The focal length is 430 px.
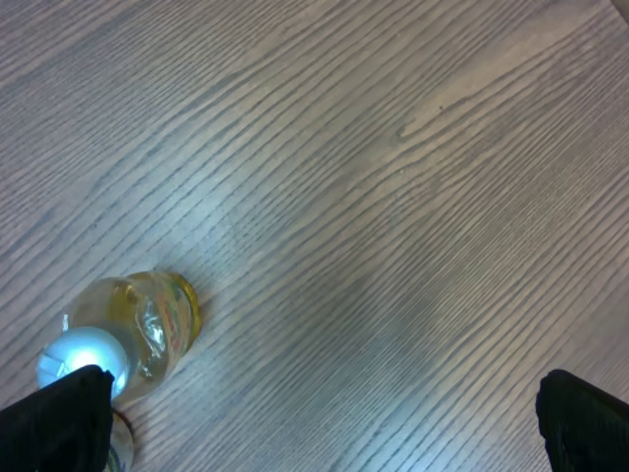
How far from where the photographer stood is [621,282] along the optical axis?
1.226 ft

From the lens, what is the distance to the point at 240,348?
0.326 metres

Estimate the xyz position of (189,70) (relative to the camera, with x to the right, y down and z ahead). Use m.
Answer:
(-0.096, -0.128, 0.331)

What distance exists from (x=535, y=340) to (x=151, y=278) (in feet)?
1.029

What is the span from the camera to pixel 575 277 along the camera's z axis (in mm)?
368

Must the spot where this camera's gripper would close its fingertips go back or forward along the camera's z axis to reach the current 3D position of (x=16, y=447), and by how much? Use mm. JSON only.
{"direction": "back", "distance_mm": 26}

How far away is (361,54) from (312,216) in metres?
0.142

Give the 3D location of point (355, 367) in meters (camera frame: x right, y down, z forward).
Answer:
(0.033, 0.105, 0.337)

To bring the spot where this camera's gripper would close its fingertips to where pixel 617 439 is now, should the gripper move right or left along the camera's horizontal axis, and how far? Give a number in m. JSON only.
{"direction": "right", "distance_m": 0.046}

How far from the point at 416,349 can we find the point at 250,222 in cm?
16.8

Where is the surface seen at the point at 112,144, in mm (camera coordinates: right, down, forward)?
(-149, -68, 321)

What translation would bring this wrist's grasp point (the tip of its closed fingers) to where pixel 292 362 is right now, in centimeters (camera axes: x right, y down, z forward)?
(-2.1, 6.3, 23.6)

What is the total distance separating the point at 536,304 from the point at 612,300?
0.078 metres

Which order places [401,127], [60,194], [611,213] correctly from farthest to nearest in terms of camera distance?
[611,213] → [401,127] → [60,194]

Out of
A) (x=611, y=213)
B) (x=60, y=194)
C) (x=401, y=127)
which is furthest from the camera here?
(x=611, y=213)

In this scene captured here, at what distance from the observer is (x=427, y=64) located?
0.358 m

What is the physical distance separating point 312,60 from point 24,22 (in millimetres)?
212

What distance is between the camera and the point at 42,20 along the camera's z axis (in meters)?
0.319

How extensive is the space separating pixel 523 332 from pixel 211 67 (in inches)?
13.34

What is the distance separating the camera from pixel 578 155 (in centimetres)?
37.4

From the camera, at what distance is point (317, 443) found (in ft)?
1.083

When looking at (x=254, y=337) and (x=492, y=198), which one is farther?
(x=492, y=198)

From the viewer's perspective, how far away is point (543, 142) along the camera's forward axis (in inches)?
14.56

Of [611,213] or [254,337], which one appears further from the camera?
[611,213]

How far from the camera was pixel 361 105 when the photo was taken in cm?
34.8

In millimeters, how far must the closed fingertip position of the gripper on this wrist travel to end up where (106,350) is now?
106
